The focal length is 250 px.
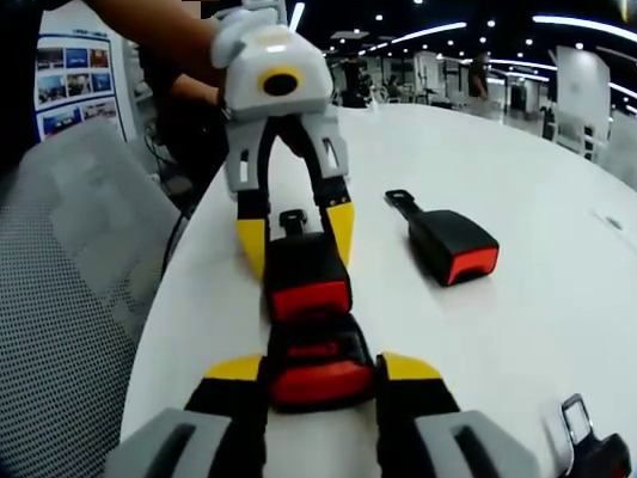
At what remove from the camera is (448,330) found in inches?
5.16

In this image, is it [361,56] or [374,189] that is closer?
[374,189]

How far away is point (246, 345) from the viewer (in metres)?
0.140

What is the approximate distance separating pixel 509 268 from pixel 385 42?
6488 mm

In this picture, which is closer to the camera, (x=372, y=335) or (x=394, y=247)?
(x=372, y=335)

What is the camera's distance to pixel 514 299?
0.450ft

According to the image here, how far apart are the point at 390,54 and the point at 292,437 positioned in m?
6.544

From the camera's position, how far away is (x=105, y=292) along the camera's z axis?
0.151 metres

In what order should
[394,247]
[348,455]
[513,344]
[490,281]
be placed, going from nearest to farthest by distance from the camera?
1. [348,455]
2. [513,344]
3. [490,281]
4. [394,247]

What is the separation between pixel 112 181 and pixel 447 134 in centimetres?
72.2

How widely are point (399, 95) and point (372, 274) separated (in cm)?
561.7

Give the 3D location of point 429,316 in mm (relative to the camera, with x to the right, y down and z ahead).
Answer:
(70, 48, 143)

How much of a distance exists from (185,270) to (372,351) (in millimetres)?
176

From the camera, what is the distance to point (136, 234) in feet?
0.696

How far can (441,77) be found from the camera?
14.380 feet

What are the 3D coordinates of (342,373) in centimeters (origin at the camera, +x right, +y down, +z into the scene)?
(1.0, 5.8, 9.7)

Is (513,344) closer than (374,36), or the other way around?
(513,344)

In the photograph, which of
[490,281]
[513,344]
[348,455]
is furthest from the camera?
[490,281]

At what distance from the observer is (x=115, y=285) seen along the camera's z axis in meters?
0.165

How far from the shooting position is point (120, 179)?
20.7 cm

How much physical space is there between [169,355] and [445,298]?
0.623ft

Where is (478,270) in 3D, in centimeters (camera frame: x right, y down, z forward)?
(11.4, 2.2, 15.2)

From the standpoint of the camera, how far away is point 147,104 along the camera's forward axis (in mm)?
1593
